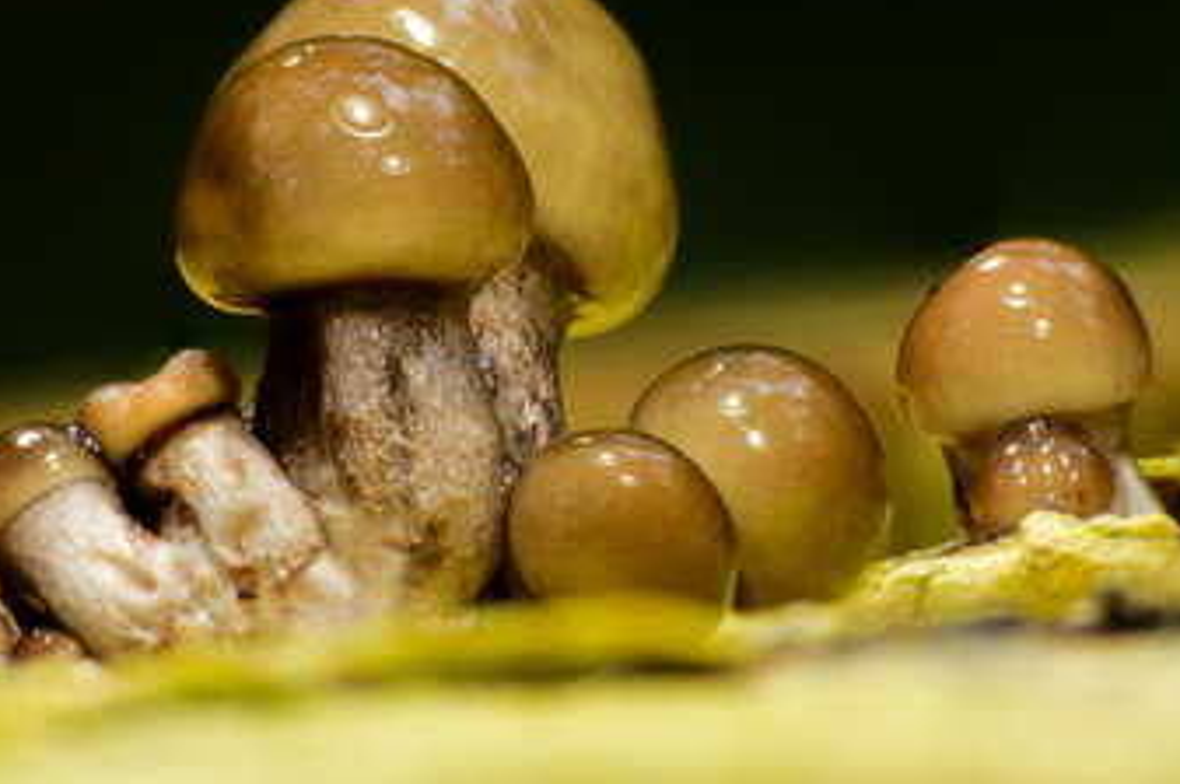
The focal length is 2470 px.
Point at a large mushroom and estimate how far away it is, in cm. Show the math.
Position in the image: (365, 299)
Edges: (316, 47), (428, 607)
Span in the image = sqrt((428 - 316)**2 + (607 - 47)**2) = 571 px
Physical span ~ 2.1 cm
Distance from the camera = focal length * physical span / span in the image = 2470 * 2.1 / 571 = 9.1 cm
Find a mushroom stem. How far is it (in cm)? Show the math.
Position in the image: (390, 439)
Edges: (334, 292), (453, 607)
Span in the image = sqrt((453 - 334)**2 + (607 - 292)**2) = 337 px
Physical span ~ 1.3 cm
Distance from the camera = focal length * physical span / span in the image = 2470 * 1.3 / 337 = 9.5 cm
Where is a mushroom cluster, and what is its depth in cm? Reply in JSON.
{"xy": [446, 369], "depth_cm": 9.4}
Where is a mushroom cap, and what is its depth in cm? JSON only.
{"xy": [526, 92], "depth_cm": 10.2}
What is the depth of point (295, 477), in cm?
9.3
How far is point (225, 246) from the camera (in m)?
0.090
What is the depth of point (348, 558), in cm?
9.2
